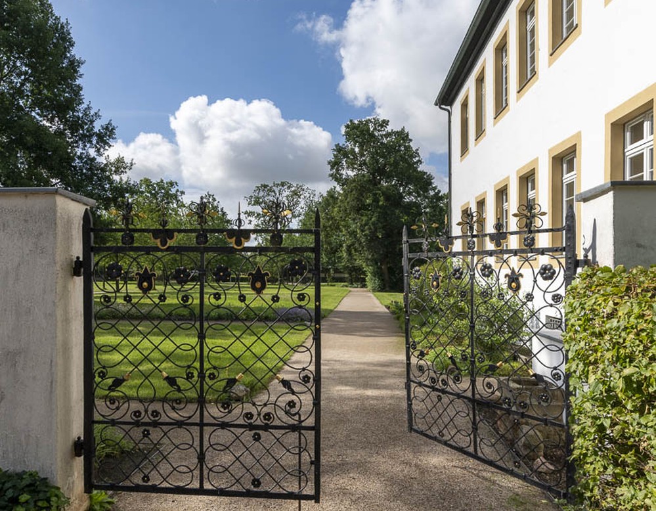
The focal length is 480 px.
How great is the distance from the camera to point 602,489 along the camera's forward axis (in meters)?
2.80

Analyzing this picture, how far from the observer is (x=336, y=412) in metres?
5.71

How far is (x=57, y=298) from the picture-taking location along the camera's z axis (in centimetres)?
299

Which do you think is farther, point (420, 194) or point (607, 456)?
point (420, 194)

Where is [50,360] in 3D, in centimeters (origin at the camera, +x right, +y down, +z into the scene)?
(-174, 66, 300)

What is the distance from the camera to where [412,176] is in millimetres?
36750

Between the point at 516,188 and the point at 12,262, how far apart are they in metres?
9.16

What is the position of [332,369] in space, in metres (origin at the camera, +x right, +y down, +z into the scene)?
(0.08, 1.93, 8.12)

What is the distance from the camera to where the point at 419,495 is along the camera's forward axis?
12.0 ft

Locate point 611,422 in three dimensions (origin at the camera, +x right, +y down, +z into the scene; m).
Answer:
(1.50, 0.88, 2.54)

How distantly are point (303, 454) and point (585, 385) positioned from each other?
2.50 m

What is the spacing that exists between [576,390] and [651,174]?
11.7ft

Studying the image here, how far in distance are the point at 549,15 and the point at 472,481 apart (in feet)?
24.8

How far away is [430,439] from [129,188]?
15998 mm

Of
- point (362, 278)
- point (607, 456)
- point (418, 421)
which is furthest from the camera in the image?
point (362, 278)

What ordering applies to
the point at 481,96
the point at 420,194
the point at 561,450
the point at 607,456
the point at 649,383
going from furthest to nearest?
the point at 420,194 > the point at 481,96 > the point at 561,450 > the point at 607,456 > the point at 649,383

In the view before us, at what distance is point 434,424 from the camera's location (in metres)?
5.21

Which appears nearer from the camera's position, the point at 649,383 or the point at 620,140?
the point at 649,383

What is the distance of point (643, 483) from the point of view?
240cm

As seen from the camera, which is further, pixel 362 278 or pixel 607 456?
pixel 362 278

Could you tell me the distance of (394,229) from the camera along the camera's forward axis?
1427 inches

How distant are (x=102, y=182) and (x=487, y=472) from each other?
16601 mm

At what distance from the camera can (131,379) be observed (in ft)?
22.5
